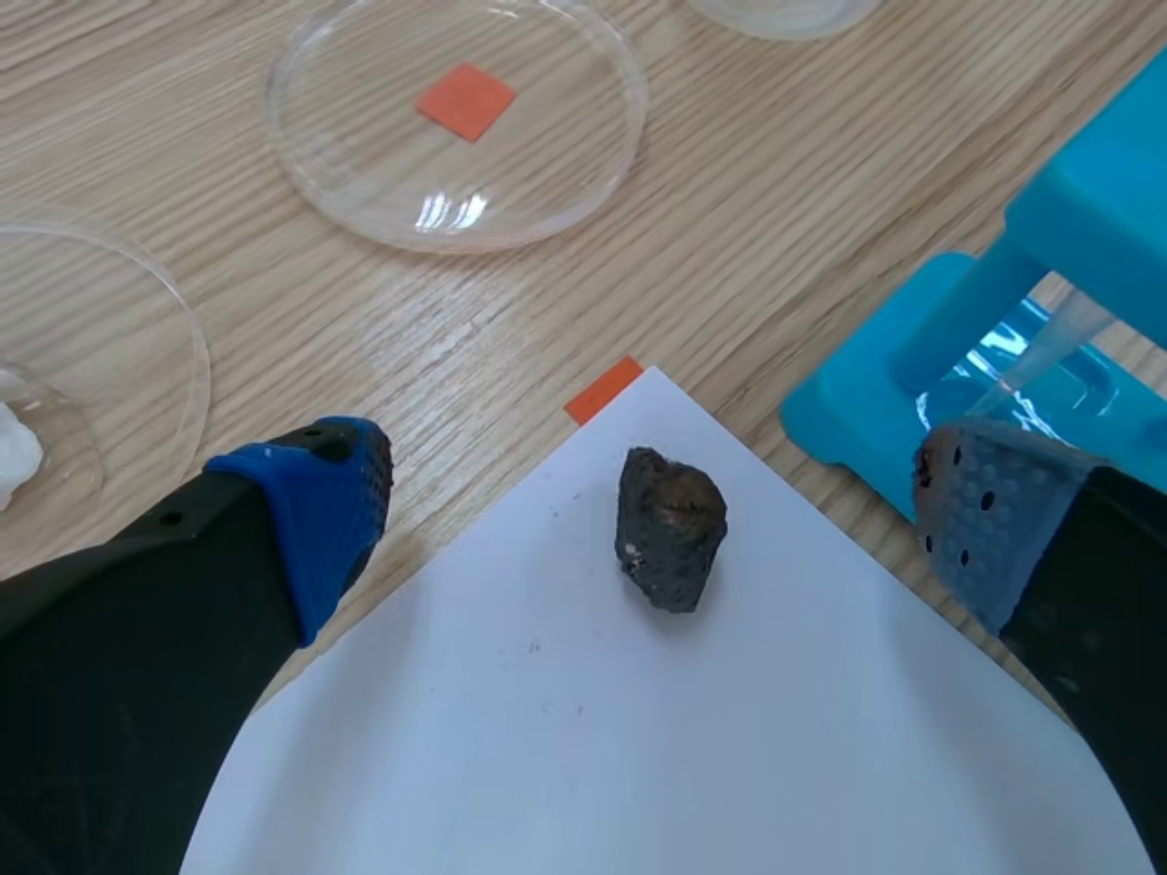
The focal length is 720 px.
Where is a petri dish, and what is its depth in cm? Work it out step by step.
Location: (378, 168)
Opposite edges: (268, 125), (642, 125)
Size in the image = 642 − 268 = 374 px
Physical size ≈ 9.1 cm
Distance = focal length × physical size / size in the image = 720 × 9.1 / 374 = 17.5 cm
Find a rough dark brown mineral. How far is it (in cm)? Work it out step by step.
Location: (670, 514)
Opposite edges: (640, 587), (688, 465)
Size in the image = √((688 − 640)² + (587 − 465)²) = 131 px
Physical size ≈ 2.3 cm
Distance = focal length × physical size / size in the image = 720 × 2.3 / 131 = 12.6 cm
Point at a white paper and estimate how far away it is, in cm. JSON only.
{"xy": [516, 720], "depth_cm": 12.1}
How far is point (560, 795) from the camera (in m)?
0.12
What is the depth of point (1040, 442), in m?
0.09
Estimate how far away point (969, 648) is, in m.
0.13
